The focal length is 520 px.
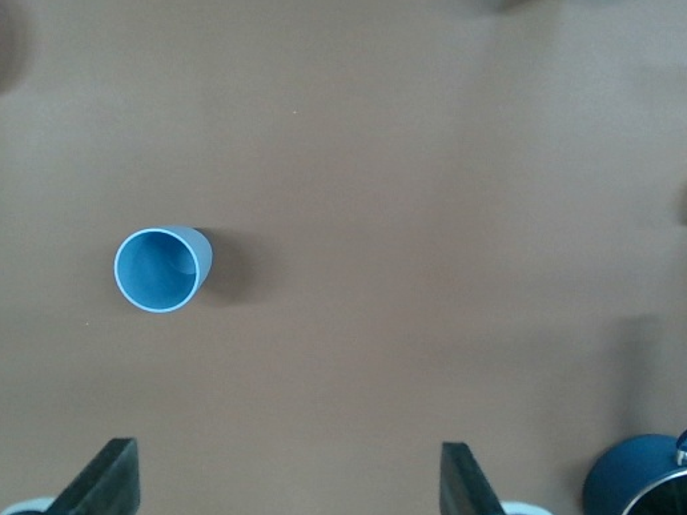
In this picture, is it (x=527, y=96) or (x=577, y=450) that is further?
(x=577, y=450)

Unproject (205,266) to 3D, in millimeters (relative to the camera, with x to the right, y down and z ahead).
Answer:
(-138, 9, 511)

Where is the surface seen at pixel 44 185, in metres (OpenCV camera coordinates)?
(-0.329, -0.079, 0.555)

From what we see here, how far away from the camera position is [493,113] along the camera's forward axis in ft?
1.802

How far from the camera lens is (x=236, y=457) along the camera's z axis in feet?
2.008

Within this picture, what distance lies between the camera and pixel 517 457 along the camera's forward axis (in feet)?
2.023

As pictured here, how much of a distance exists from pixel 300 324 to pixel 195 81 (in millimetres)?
286

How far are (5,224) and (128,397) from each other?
0.788 feet

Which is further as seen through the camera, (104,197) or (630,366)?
(630,366)

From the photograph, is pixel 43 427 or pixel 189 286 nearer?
pixel 189 286

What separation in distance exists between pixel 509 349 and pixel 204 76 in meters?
0.451

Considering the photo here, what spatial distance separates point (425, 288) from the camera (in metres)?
0.580

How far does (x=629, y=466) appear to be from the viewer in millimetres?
573

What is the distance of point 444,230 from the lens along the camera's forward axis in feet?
1.868

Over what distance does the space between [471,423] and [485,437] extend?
2.4cm

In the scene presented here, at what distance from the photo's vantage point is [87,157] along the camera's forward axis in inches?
21.69

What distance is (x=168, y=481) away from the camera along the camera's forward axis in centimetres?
61.6

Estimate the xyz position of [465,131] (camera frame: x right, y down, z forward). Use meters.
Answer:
(0.129, -0.134, 0.552)

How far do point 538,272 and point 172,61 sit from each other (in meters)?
0.456

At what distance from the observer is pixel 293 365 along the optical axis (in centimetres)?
59.3

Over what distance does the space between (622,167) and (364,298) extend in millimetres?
312
